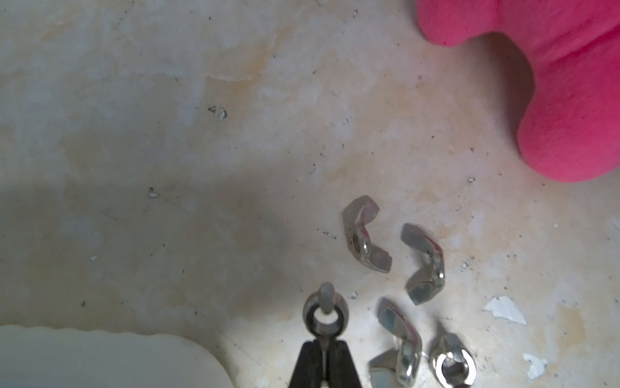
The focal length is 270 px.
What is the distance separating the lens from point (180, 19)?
15.5 centimetres

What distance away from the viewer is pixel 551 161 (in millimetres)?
107

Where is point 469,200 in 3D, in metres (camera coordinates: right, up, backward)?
(0.081, -0.003, -0.131)

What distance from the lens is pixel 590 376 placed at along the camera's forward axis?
0.119 meters

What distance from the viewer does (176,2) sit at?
0.510ft

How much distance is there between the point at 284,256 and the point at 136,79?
120 millimetres

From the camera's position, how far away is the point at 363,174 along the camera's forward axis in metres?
0.138

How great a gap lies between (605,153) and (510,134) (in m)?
0.042

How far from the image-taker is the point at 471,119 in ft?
0.435

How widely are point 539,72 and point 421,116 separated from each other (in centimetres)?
5.1

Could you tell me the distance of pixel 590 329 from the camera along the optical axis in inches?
4.73

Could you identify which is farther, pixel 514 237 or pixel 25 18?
pixel 25 18

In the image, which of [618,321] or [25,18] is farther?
[25,18]

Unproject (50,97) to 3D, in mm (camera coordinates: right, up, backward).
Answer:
(-141, 49, -163)

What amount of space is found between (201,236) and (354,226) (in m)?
0.080

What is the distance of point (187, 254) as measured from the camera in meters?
0.149

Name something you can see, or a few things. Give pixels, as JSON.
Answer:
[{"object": "white storage box", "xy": [77, 368]}, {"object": "silver wing nut", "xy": [325, 317]}]
